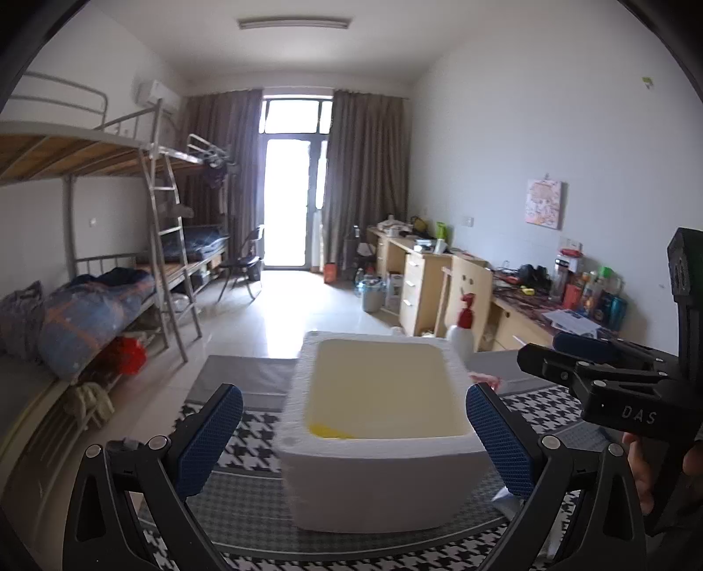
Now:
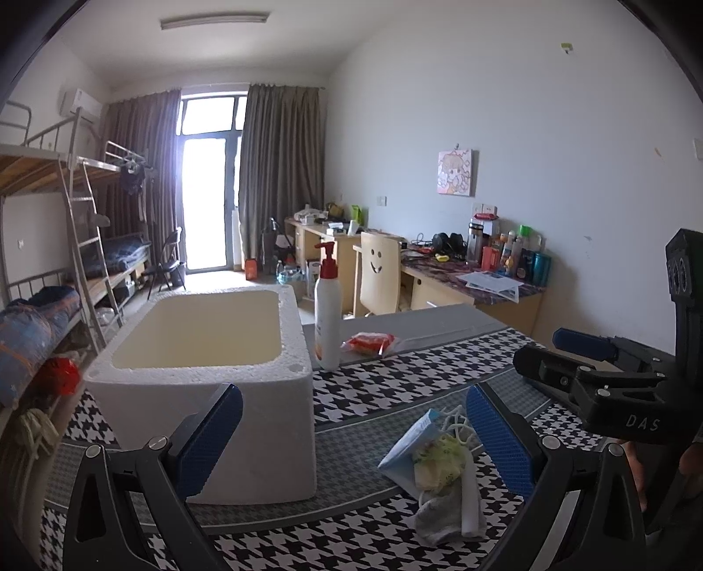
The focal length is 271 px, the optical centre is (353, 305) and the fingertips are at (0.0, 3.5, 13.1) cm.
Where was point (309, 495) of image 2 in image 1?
[438, 524]
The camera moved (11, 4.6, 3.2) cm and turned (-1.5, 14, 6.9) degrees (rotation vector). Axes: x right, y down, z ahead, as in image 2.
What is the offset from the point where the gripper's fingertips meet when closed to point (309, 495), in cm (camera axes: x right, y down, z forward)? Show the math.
In image 1: (438, 524)
Lens distortion: too large to triangulate
Estimated depth ≈ 21.0 cm
Right of the camera ≈ -4.2 cm
Down from the camera ≈ 18.1 cm
Offset = (right, down, depth) - fingertips = (-4.2, 18.1, 21.0) - (0.0, 3.5, 13.1) = (-4.2, 14.6, 7.9) cm
Between the fingers? no
